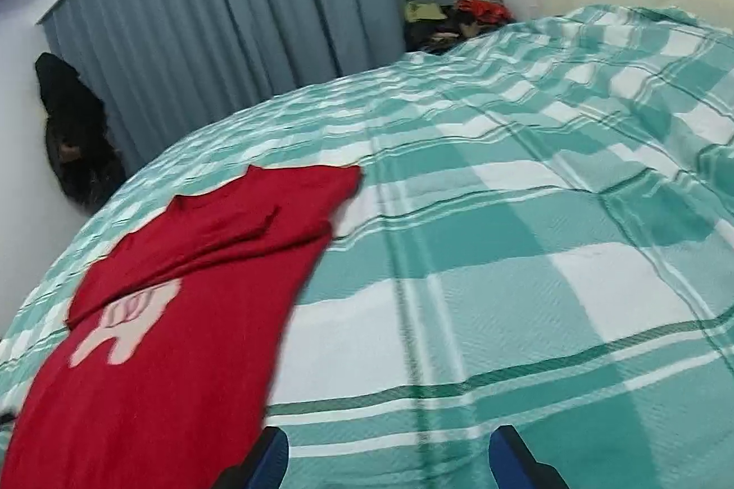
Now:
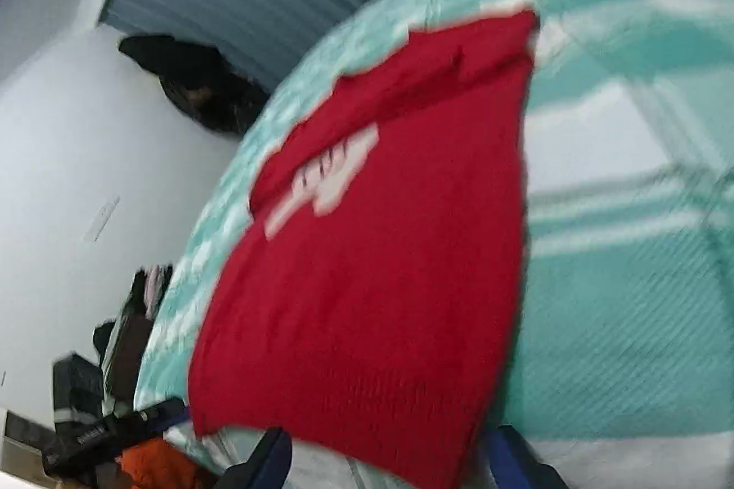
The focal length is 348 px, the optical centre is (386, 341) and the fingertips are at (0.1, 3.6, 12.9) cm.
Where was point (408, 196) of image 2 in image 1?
[184, 368]
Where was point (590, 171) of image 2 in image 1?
[330, 383]
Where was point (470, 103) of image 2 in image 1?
[263, 272]
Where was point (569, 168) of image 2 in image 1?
[313, 378]
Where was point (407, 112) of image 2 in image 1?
[211, 264]
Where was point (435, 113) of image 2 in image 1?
[231, 277]
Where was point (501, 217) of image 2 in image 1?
[247, 417]
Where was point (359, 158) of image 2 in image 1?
[158, 309]
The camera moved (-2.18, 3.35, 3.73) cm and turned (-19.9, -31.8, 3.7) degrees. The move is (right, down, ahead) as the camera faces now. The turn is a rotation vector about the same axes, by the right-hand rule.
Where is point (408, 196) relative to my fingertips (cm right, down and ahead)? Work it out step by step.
Match in image 1: (184, 368)
Lens distortion: too large to triangulate
Estimated depth ≈ 18.2 cm
Right of the camera ≈ 1.2 cm
Down from the camera ≈ -8.1 cm
Offset = (right, down, depth) - fingertips = (1.2, -8.1, 18.2) - (0.1, 3.6, 12.9) = (1.1, -11.7, 5.3) cm
Between the fingers? no
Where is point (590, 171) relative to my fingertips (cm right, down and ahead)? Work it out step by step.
Match in image 1: (330, 383)
Lens distortion: too large to triangulate
Estimated depth ≈ 11.7 cm
Right of the camera ≈ 8.7 cm
Down from the camera ≈ -7.3 cm
Offset = (right, down, depth) - fingertips = (8.7, -7.3, 11.7) - (0.1, 3.6, 12.9) = (8.6, -10.9, -1.2) cm
Between the fingers? no
